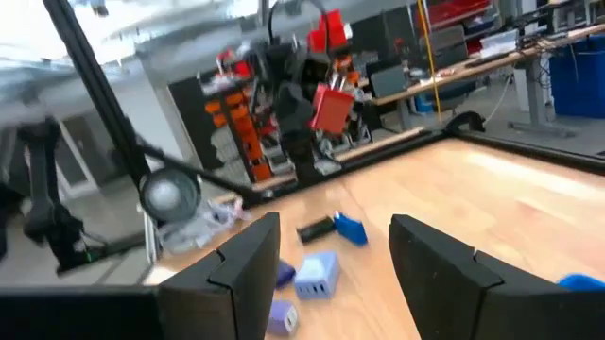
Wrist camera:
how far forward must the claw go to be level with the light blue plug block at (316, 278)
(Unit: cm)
19.9 cm.
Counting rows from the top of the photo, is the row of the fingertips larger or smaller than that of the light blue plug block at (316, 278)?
Smaller.
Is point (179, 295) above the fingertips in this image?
No.
